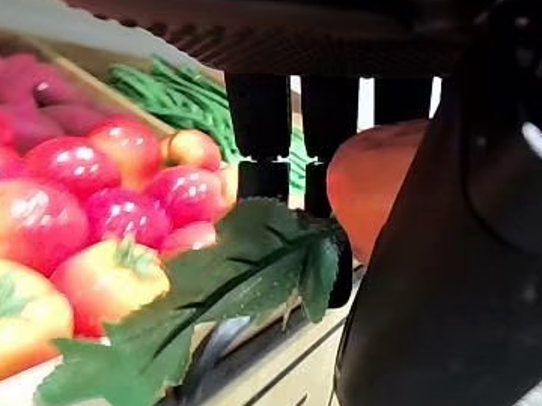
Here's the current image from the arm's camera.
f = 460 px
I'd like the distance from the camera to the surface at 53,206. 351 millimeters
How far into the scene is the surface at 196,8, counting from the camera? 65 millimeters
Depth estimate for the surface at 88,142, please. 463 millimeters
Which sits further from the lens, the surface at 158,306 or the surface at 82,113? The surface at 82,113
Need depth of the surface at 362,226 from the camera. 107 millimeters
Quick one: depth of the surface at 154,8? 67 millimeters
